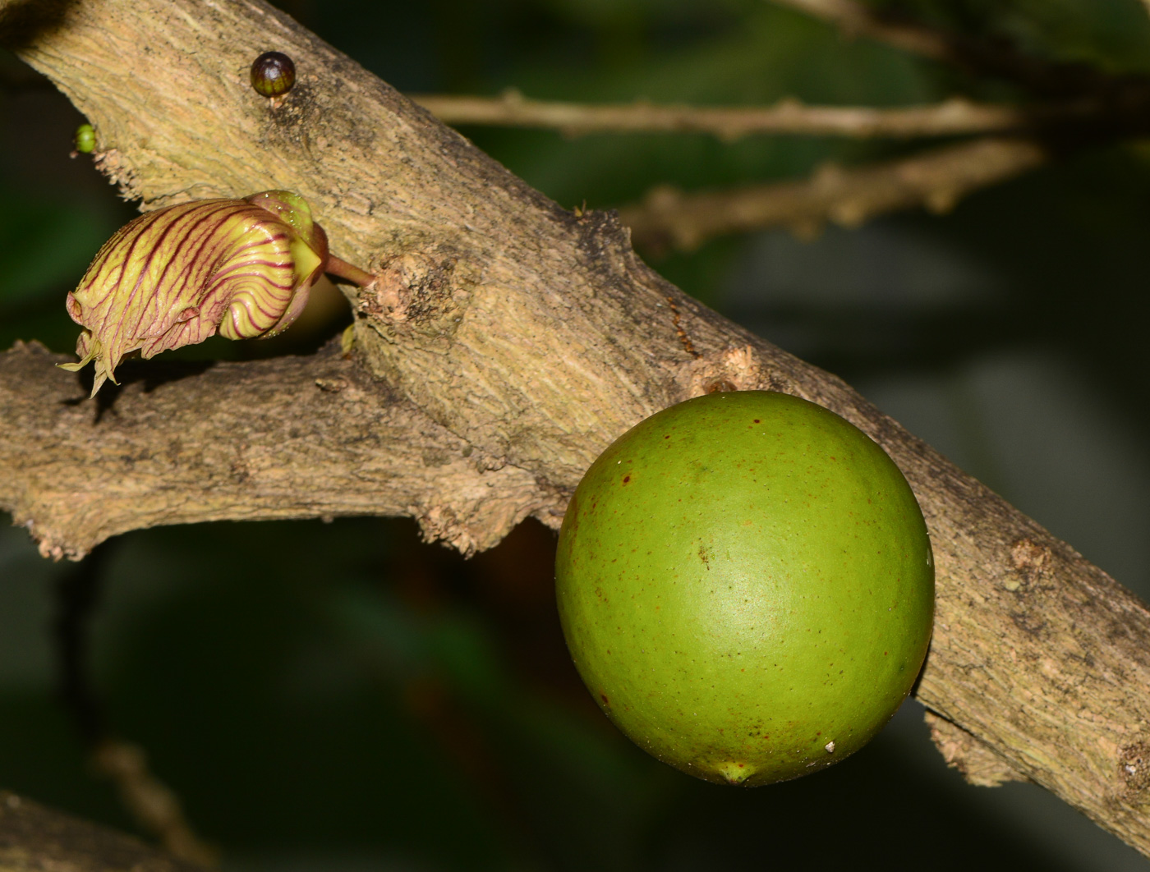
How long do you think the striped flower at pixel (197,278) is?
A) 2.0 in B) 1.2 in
A) 2.0 in
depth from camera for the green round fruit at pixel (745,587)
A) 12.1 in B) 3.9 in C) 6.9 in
A) 12.1 in
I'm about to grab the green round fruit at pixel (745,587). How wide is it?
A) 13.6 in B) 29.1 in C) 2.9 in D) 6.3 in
C) 2.9 in
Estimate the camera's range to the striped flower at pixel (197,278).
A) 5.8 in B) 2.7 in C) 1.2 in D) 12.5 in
D) 12.5 in
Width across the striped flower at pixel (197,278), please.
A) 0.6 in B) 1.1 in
B) 1.1 in
